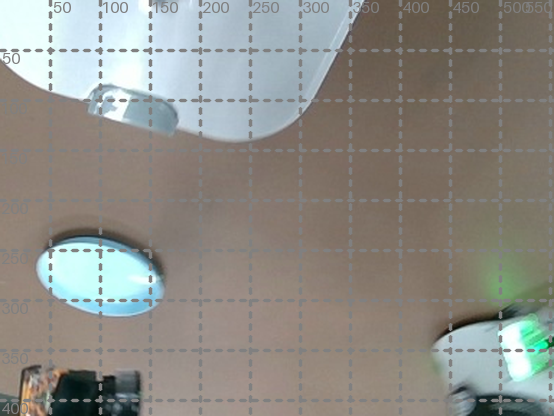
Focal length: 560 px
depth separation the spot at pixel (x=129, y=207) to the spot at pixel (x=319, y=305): 15.2 cm
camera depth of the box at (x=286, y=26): 36.9 cm
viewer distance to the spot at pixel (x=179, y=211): 73.0 cm
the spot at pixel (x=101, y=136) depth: 63.9 cm
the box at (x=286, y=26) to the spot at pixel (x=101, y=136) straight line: 34.3 cm
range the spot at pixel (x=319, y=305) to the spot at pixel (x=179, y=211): 28.6 cm
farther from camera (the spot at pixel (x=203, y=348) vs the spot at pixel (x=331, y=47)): the spot at pixel (x=203, y=348)
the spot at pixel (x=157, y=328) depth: 95.6 cm
